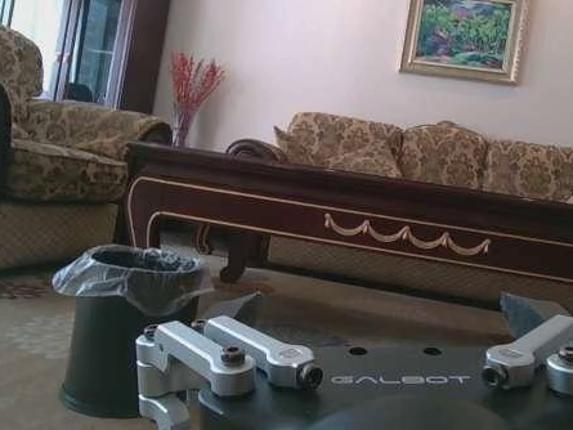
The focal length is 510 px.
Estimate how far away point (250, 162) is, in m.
1.393
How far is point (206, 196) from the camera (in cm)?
147.7
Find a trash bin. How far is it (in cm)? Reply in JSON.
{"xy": [128, 287], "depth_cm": 86.8}
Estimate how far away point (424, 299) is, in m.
2.492
